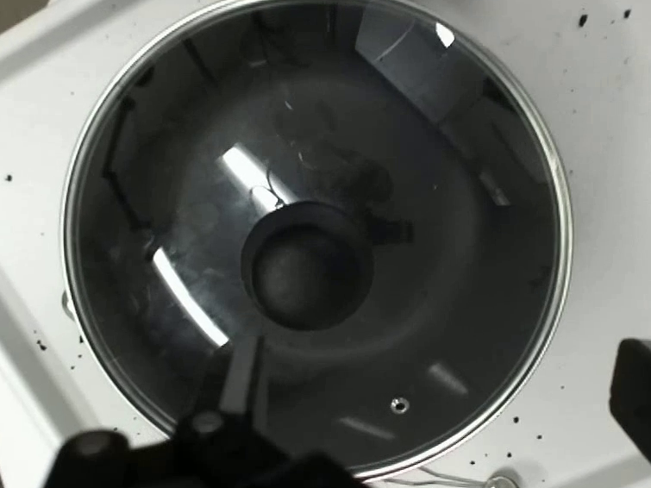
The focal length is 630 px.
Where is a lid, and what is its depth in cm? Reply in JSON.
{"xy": [315, 206], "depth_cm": 27.1}
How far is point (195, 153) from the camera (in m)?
0.403
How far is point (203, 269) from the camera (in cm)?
42.7
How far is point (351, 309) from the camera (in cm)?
27.2
